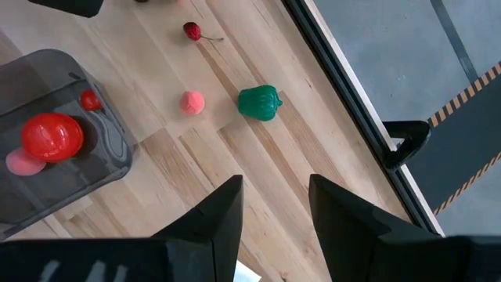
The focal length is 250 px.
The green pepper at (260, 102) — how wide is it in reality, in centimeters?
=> Just about 5.9 centimeters.
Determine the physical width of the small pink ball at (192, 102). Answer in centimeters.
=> 3.1 centimeters, roughly.
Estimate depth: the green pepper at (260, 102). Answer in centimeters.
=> Estimated at 32.6 centimeters.
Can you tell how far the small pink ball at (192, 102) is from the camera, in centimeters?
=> 32.2 centimeters from the camera.
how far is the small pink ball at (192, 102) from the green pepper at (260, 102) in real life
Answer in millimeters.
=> The distance is about 86 millimeters.
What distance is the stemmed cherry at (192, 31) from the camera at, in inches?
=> It's roughly 12.8 inches from the lens.
